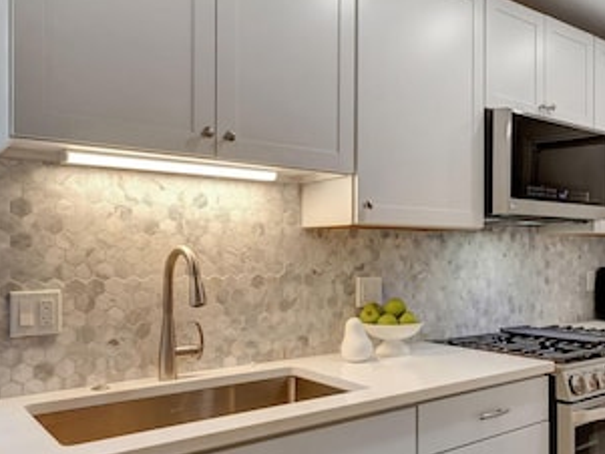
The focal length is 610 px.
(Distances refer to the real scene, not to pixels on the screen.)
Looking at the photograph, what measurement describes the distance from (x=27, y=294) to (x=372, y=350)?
3.44ft

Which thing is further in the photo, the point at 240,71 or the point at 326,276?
the point at 326,276

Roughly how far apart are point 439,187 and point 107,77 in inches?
43.4

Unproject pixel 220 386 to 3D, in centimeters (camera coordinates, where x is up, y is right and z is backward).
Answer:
(-48, -23, -185)

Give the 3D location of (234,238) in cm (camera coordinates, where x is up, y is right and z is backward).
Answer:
(-4, -20, -200)

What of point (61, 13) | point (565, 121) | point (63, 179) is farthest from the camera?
point (565, 121)

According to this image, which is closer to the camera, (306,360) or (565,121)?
(306,360)

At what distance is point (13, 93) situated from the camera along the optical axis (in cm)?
144

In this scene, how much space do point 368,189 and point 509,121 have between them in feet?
2.19

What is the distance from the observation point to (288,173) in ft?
6.28

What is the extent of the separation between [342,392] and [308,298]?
48cm

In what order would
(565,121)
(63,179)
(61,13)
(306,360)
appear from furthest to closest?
(565,121), (306,360), (63,179), (61,13)

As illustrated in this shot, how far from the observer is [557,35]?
2490 millimetres

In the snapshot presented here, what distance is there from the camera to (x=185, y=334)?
1900 mm

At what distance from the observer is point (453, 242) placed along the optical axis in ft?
8.37

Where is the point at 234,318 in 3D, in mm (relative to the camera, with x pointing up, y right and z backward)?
(-295, -204, -1989)

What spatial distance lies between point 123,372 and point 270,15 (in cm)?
109

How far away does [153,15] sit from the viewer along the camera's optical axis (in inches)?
62.9

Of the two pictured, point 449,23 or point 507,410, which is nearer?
point 507,410

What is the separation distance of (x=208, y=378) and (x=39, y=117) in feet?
2.72

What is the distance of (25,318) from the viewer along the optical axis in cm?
167

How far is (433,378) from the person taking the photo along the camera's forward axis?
173 centimetres

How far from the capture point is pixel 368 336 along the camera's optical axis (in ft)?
6.91
